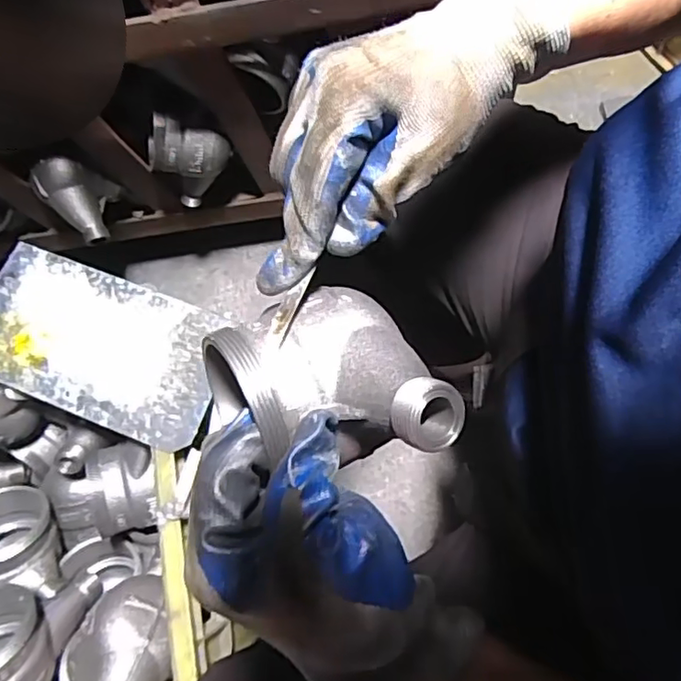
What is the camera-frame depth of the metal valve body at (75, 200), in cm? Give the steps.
Edges: (33, 166), (109, 239)
Real size across the line of sight ≈ 11.9 cm
Size in the image = √((109 − 33)² + (239 − 166)²) = 105 px
Focal length ≈ 570 px
Depth = focal length × real size ÷ size in the image = 570 × 11.9 ÷ 105 = 64.6 cm
